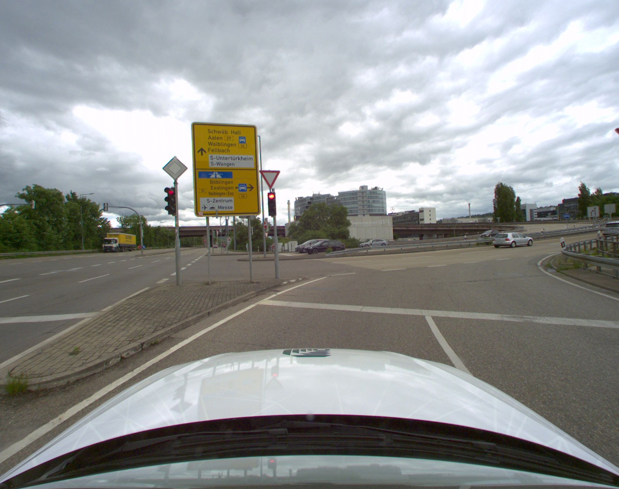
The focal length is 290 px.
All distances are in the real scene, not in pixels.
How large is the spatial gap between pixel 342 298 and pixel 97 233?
71801mm

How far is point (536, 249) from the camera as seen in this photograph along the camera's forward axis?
23.7m

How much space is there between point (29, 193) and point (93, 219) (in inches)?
653

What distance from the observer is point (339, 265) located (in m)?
17.6

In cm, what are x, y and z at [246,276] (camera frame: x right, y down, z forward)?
(-289, 145, 1312)

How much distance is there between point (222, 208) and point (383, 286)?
19.8 ft

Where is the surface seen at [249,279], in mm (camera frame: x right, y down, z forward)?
(-2275, 1315, 10960)

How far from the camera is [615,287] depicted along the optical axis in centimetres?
795

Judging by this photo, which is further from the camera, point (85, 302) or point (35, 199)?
point (35, 199)

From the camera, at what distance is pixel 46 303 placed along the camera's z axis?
7434mm

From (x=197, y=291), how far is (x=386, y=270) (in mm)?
8935

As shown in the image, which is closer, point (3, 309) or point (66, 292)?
point (3, 309)

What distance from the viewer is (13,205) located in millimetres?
31712

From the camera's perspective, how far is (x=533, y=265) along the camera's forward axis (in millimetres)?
14380

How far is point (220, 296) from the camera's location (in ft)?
24.1

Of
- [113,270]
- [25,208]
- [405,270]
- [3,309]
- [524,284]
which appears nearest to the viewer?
[3,309]

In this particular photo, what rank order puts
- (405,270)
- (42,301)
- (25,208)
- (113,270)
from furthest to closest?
(25,208) → (113,270) → (405,270) → (42,301)

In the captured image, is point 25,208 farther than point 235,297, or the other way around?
point 25,208

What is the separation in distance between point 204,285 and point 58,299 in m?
3.85

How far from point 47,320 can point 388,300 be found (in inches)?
291

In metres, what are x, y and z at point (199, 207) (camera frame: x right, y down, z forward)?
(-3.78, -1.27, 9.82)

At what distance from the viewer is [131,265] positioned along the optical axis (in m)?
20.4

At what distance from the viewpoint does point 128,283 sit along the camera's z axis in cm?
1141
